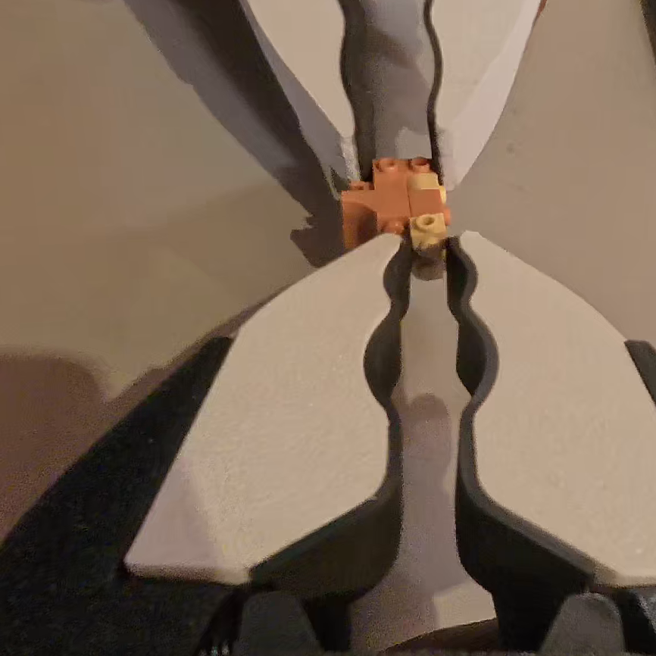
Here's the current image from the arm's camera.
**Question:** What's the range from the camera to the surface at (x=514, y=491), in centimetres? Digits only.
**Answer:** 7.1

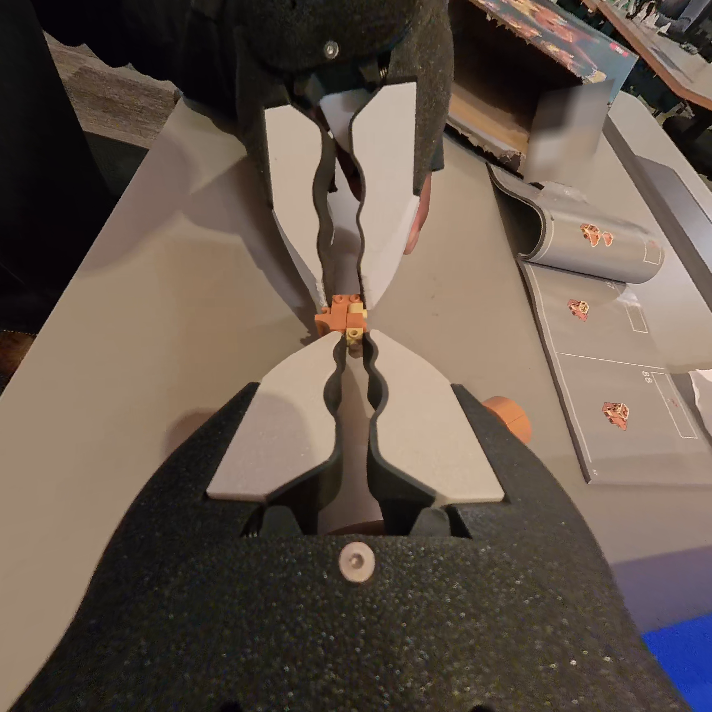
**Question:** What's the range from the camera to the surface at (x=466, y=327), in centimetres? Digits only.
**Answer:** 22.8

